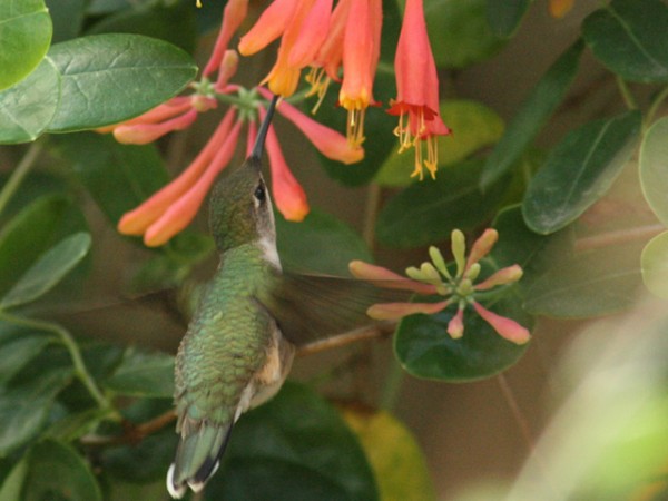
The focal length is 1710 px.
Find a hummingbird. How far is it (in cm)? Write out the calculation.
Pixel: (247, 324)
Endpoints: (197, 491), (274, 97)
Size in the image = sqrt((274 - 197)**2 + (491 - 97)**2) = 401 px
True size ~ 8.9 cm
Distance from the camera = focal length * true size / size in the image = 1710 * 8.9 / 401 = 38.0 cm
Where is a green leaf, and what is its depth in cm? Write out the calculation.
Pixel: (115, 78)
Endpoints: (61, 92), (190, 59)
Size in the image = sqrt((190 - 61)**2 + (92 - 59)**2) = 133 px
True size ~ 2.7 cm
Distance from the camera = focal length * true size / size in the image = 1710 * 2.7 / 133 = 34.7 cm
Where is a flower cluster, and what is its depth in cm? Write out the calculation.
Pixel: (448, 287)
Endpoints: (352, 272), (519, 278)
Size in the image = sqrt((519 - 352)**2 + (278 - 272)**2) = 167 px
True size ~ 3.4 cm
Distance from the camera = focal length * true size / size in the image = 1710 * 3.4 / 167 = 34.8 cm
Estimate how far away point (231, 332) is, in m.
0.379
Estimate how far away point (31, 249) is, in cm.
45.8
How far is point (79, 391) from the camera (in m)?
0.464
